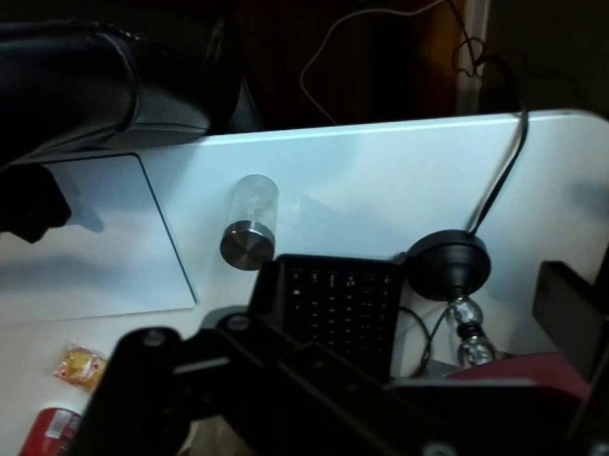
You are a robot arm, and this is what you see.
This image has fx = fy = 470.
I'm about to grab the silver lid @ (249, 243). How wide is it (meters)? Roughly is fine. 0.04 meters.
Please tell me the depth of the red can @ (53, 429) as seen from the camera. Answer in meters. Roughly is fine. 0.59 meters.
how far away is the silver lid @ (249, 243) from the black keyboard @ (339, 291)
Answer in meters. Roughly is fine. 0.16 meters.
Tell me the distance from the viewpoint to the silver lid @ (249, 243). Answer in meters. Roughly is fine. 0.38 meters.
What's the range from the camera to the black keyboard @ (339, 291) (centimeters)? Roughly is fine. 50 centimeters.
